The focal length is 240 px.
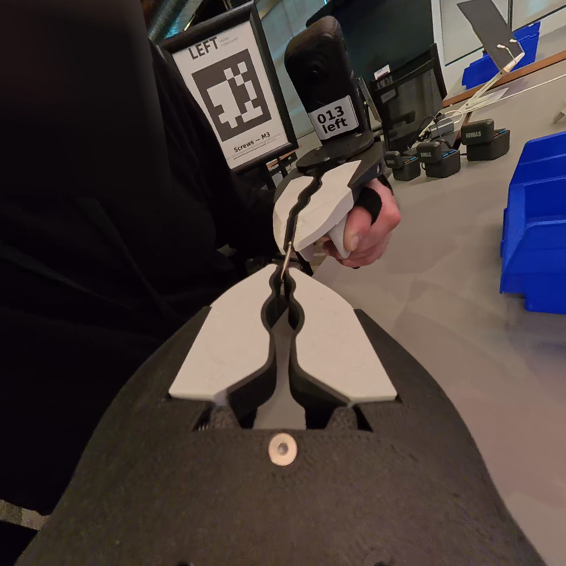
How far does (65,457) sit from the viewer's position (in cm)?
20.7

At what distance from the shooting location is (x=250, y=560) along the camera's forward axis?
3.7cm

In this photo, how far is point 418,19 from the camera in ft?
8.365

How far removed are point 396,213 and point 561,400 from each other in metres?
0.179

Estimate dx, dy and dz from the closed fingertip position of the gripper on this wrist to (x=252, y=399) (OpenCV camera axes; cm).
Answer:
(-0.9, 4.2, -7.4)

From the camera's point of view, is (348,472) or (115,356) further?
(115,356)

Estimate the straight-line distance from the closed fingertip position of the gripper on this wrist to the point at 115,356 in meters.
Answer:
0.193

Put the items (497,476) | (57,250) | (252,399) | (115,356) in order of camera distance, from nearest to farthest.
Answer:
(252,399) → (497,476) → (57,250) → (115,356)

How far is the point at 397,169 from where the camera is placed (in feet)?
2.292

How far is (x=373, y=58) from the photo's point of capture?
9.548 ft

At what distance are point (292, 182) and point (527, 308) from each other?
0.835 feet

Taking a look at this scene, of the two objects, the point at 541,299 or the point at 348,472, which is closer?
the point at 348,472

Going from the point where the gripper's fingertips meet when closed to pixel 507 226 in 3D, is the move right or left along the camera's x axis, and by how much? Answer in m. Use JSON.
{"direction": "right", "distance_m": 0.251}

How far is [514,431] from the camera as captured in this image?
0.168 m

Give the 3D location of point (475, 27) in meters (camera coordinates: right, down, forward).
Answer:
(0.722, -0.956, 0.889)

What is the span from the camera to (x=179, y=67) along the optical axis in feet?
1.823

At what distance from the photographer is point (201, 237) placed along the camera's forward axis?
306mm

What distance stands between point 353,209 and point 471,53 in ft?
16.988

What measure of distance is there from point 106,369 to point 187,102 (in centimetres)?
33.4

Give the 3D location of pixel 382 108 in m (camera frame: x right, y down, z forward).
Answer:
(0.789, -1.385, 1.890)

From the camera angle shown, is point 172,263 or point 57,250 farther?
point 172,263

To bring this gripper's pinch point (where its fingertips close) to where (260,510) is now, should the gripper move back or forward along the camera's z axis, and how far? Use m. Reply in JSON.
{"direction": "back", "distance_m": 0.103}

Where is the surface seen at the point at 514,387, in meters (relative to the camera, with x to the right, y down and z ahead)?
(0.183, 0.083, 0.188)

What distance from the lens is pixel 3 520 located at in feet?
0.967

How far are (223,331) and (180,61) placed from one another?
2.431 feet

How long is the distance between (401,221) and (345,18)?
12.655ft

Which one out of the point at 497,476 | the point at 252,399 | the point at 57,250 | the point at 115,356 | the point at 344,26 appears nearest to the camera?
the point at 252,399
